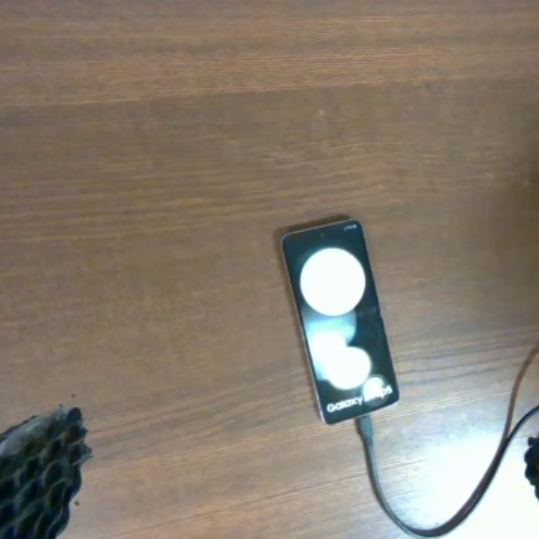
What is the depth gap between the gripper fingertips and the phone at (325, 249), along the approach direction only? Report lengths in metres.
0.304
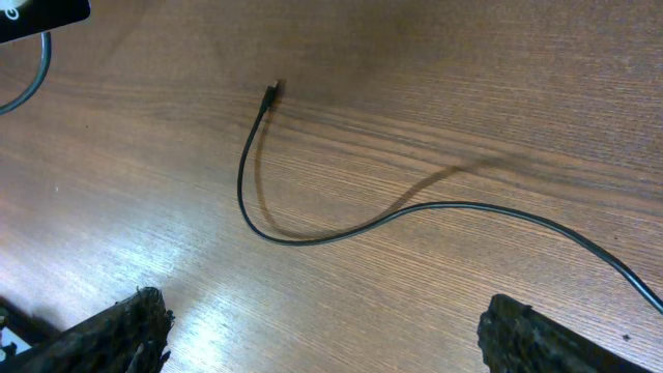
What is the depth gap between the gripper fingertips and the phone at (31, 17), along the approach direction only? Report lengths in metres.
0.128
